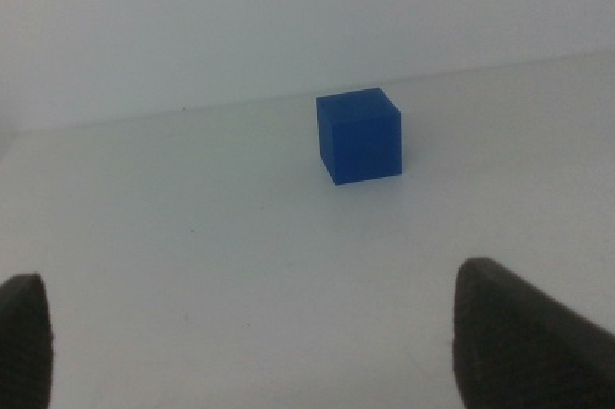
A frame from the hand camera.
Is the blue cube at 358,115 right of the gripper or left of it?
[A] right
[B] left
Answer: A
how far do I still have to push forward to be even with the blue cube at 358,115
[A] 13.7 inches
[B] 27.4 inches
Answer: A
